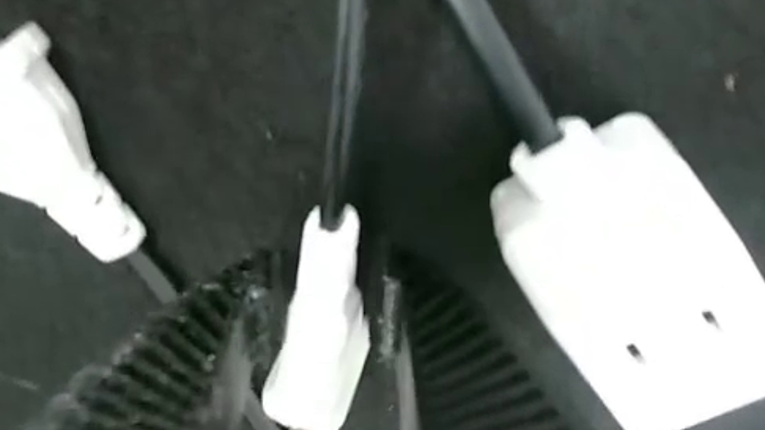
### How wide does the white outlet socket measure (mm)? Reply in plain English.
A grasp on the white outlet socket requires a jaw opening of about 30mm.

### Depth reading at the white outlet socket (mm)? Reply in plain English.
The distance from the camera to the white outlet socket is 103mm.

